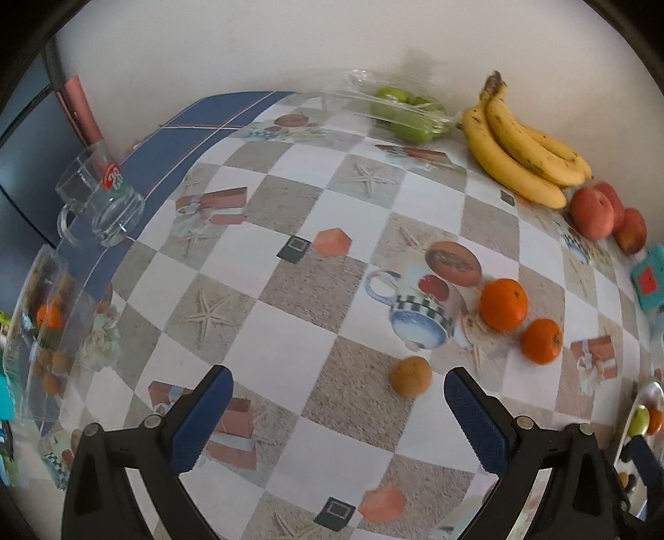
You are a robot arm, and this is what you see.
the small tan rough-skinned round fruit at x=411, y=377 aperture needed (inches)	1
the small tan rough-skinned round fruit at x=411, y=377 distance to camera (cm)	14
